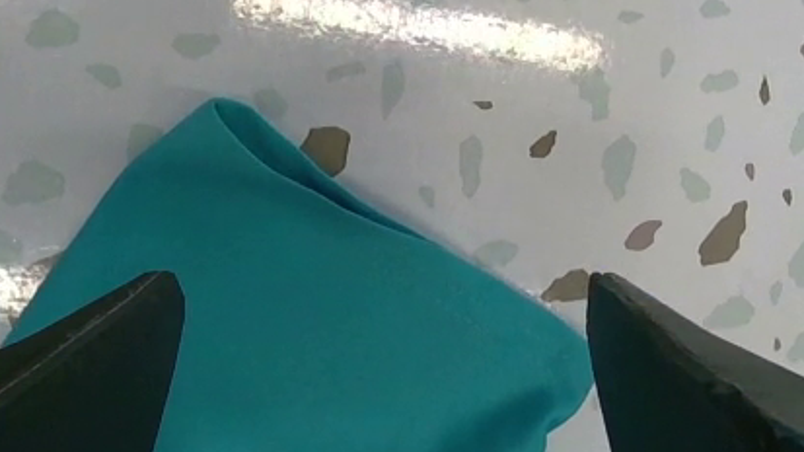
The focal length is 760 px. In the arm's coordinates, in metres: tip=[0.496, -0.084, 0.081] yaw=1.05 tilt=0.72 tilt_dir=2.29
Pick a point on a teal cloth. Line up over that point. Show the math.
Teal cloth: at (368, 394)
Where the gripper would land: (326, 213)
Offset right in the image ≈ 0.012 m
Offset up in the image ≈ -0.058 m
Image right, in the arm's axes = (cos(yaw), sin(yaw)) = (cos(1.05), sin(1.05)) = (0.498, 0.867)
Image up, in the arm's axes = (-sin(yaw), cos(yaw)) = (-0.867, 0.498)
Move = offset right · image right + offset up · image up = 0.012 · (0.498, 0.867) + (-0.058) · (-0.867, 0.498) = (0.056, -0.018) m
Target = tip + move = (0.496, -0.084) + (0.056, -0.018) = (0.552, -0.102) m
Distance to move = √(0.056² + (-0.018)²) = 0.059 m
Already lined up (within 0.02 m)? 0.059 ≥ 0.02, so no
